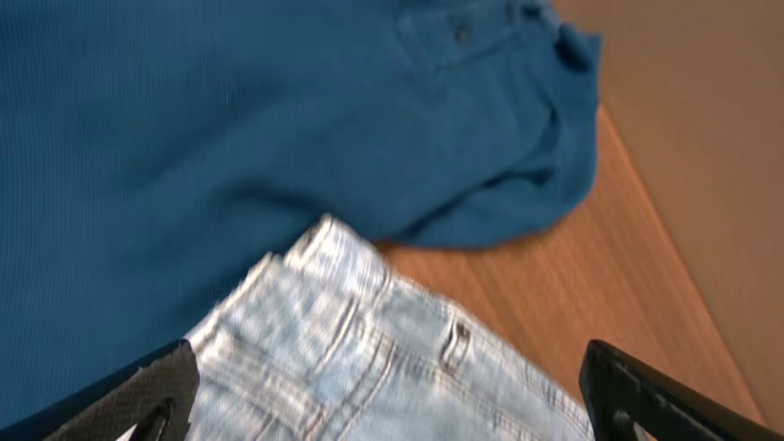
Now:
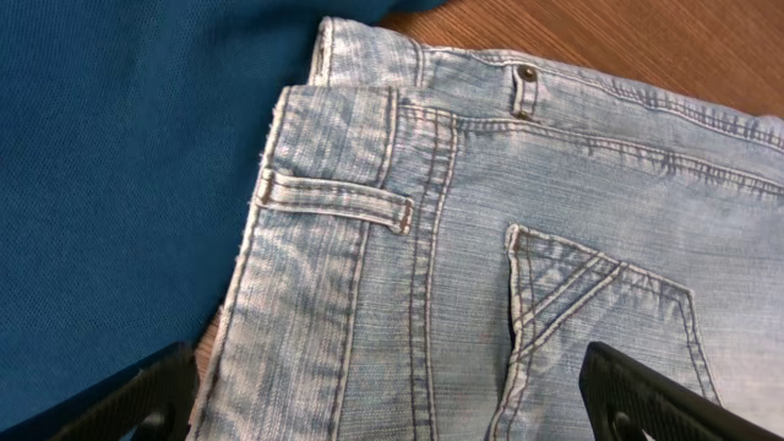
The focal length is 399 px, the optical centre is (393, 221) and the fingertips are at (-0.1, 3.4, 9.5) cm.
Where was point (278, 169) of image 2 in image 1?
[222, 332]
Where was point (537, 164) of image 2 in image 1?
[446, 422]
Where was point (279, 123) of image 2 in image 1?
[247, 289]
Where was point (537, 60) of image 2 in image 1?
[473, 325]
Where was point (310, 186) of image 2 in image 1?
[241, 361]
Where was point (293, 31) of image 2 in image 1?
[299, 216]
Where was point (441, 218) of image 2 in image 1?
[344, 439]
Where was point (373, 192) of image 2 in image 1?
[294, 390]
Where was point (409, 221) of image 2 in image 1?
[314, 431]
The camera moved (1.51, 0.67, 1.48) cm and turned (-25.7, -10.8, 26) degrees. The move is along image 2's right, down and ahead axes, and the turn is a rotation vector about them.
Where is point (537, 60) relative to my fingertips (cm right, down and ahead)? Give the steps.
Match in image 1: (473, 325)
Lens distortion: small, but the parallax is too slight for a reliable depth
Depth by eye ≈ 19.6 cm
Right of the camera = (x − centre x) × depth / focal length = (537 − 393) × 19.6 / 399 = 7.1 cm
Down from the camera = (y − centre y) × depth / focal length = (60 − 221) × 19.6 / 399 = -7.9 cm
From the fingertips = (right, down, depth) − fingertips = (7.1, -7.9, 19.6) − (-0.1, 3.4, 9.5) = (7.2, -11.3, 10.1) cm
Between the fingers? no
